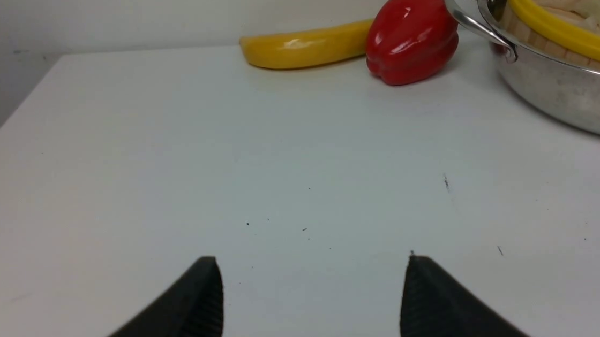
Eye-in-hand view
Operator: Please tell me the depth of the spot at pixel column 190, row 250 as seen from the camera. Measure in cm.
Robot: 32.1 centimeters
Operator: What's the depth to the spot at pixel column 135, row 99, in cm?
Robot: 47.1 centimeters
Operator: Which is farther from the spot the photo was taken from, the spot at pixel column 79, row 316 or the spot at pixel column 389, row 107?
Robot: the spot at pixel column 389, row 107
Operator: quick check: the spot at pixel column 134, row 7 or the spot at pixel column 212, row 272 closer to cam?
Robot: the spot at pixel column 212, row 272
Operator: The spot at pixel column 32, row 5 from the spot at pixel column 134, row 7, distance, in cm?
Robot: 10.4 centimeters
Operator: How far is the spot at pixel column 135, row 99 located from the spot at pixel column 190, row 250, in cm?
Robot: 21.2 centimeters
